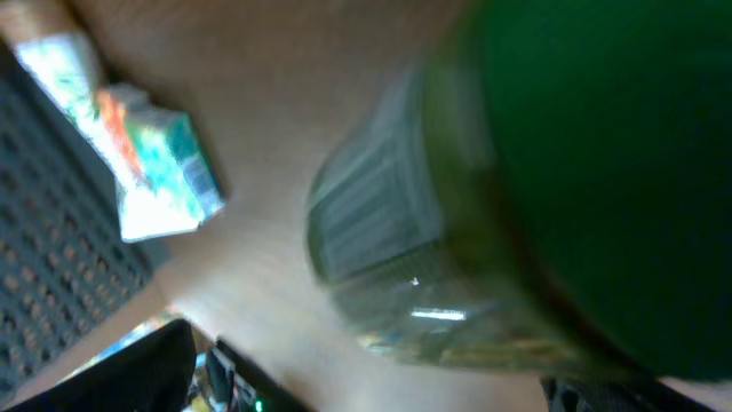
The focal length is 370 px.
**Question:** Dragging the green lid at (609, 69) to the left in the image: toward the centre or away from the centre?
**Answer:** toward the centre

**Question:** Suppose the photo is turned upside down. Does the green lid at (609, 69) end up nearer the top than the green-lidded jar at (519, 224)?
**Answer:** no

